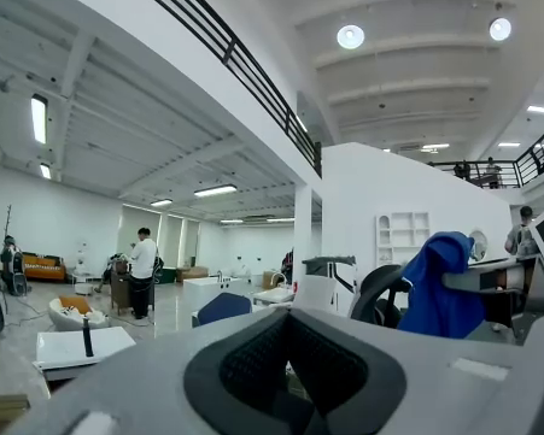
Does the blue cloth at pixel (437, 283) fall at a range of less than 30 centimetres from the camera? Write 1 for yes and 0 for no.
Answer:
1
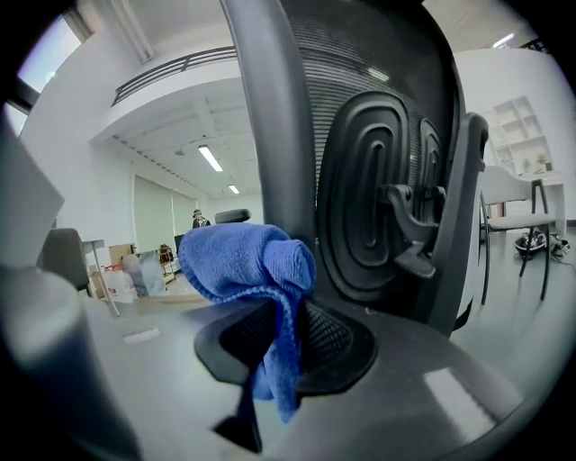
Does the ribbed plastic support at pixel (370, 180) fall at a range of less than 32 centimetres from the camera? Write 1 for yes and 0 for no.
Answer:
1
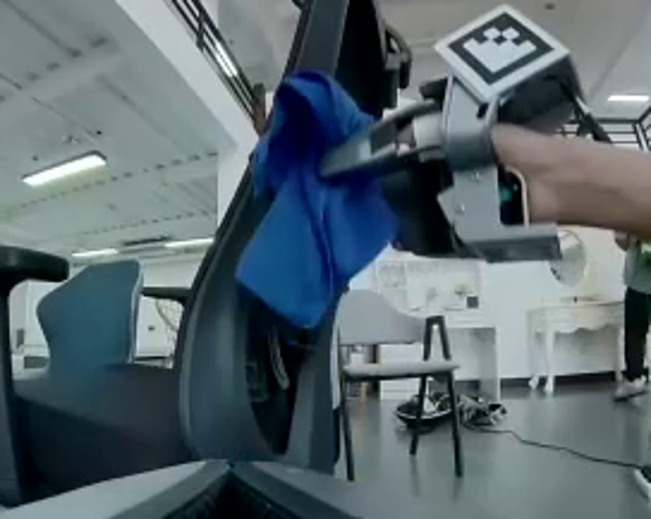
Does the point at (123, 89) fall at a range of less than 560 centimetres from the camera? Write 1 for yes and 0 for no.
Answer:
1
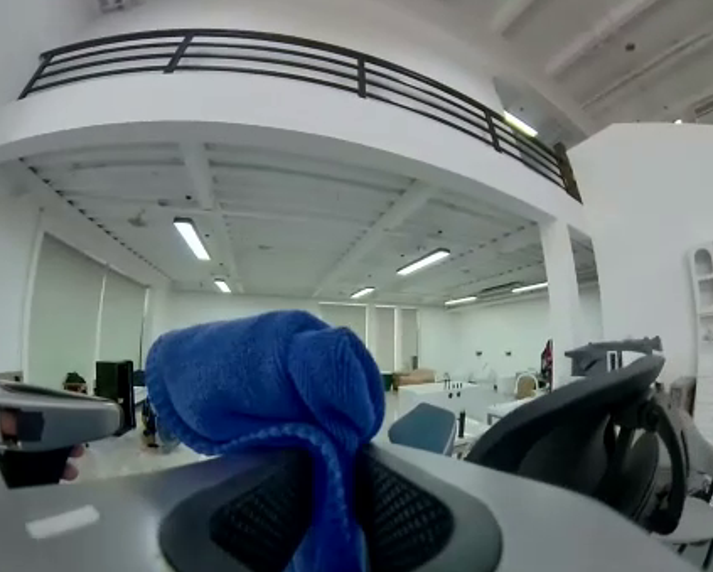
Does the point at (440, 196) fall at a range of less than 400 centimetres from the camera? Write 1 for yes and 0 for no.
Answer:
1
